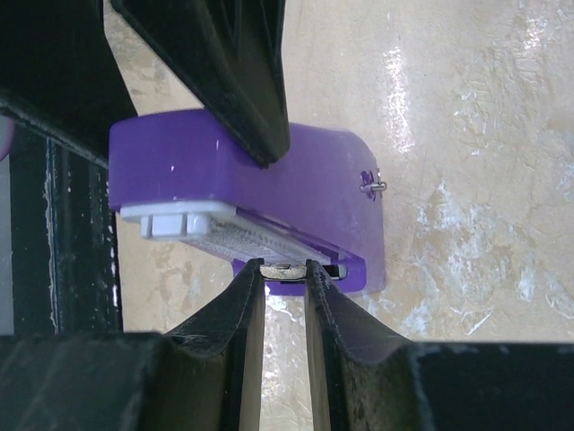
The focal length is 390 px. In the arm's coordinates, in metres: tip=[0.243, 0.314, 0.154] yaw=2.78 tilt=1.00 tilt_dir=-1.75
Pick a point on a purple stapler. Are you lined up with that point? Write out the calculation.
Purple stapler: pixel (291, 213)
Going straight down, the gripper lands at: (337, 287)
Error right in the picture: about 0.008 m, after correcting for the viewing angle (in raw pixels, the point is left of the landing spot)
Error up in the picture: about 0.027 m
Picture right, in the arm's axes = (cos(yaw), sin(yaw)) = (cos(2.78), sin(2.78)) = (-0.935, 0.354)
Picture up, in the arm's axes = (-sin(yaw), cos(yaw)) = (-0.354, -0.935)
Move = error right * picture right + error up * picture up = 0.008 * (-0.935, 0.354) + 0.027 * (-0.354, -0.935) = (-0.017, -0.022) m
Target = tip + move = (0.243, 0.314) + (-0.017, -0.022) = (0.226, 0.292) m
Length of the move = sqrt((-0.017)^2 + (-0.022)^2) = 0.028 m
Lined up (within 0.02 m)? 0.028 >= 0.02, so no
